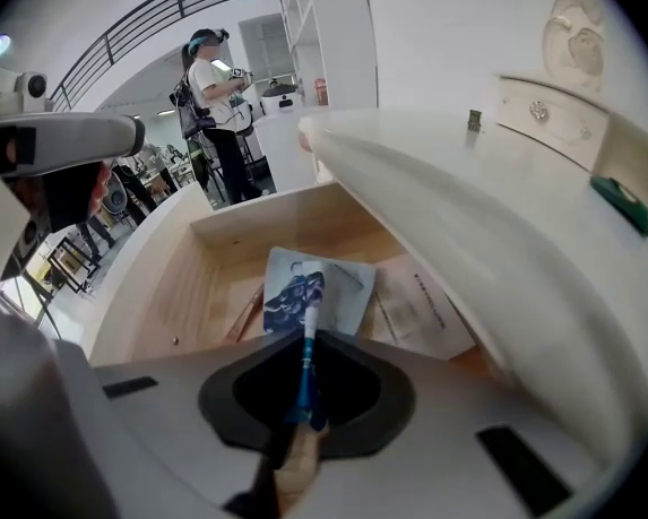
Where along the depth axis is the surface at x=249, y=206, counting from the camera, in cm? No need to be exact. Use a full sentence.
The surface at x=249, y=206 has a depth from the camera of 17 centimetres.

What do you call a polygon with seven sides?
A heptagon

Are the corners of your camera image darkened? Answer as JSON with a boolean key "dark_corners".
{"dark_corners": true}

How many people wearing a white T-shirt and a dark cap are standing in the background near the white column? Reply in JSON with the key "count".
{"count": 1}

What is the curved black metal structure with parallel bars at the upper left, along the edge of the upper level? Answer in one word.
Railing

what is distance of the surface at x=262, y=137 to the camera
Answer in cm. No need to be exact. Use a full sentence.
The surface at x=262, y=137 sits 67 centimetres from the camera.

